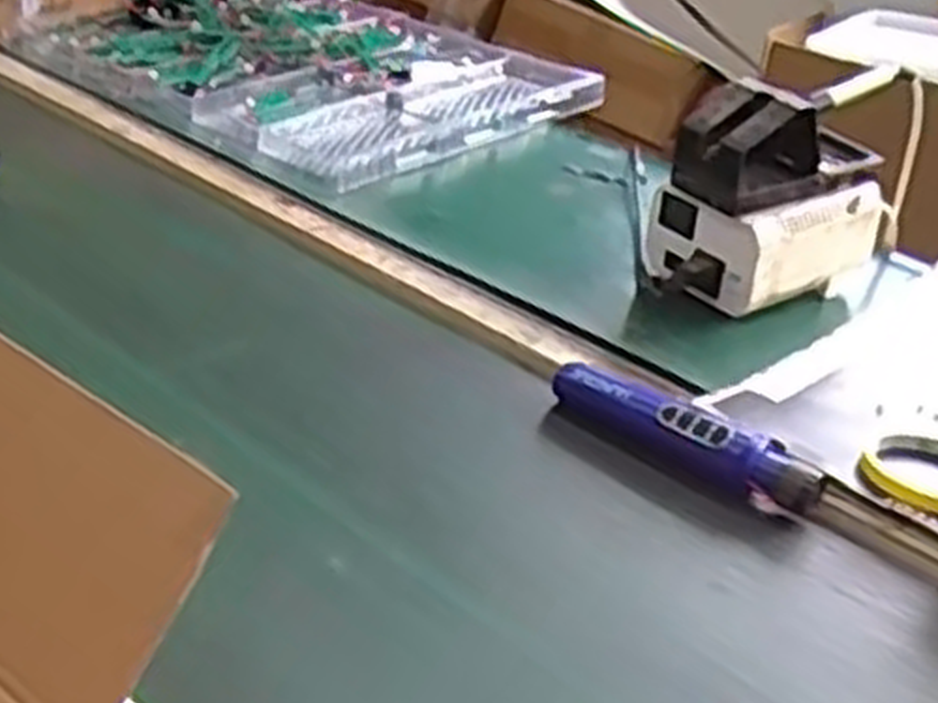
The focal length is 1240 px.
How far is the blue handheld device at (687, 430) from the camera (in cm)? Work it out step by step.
Edge pixels: (556, 370), (819, 500)
Physical size ≈ 19.1 cm
Apparent size = √((819 - 556)² + (500 - 370)²) = 293 px
Depth = focal length · physical size / apparent size = 1240 · 19.1 / 293 = 80.8 cm
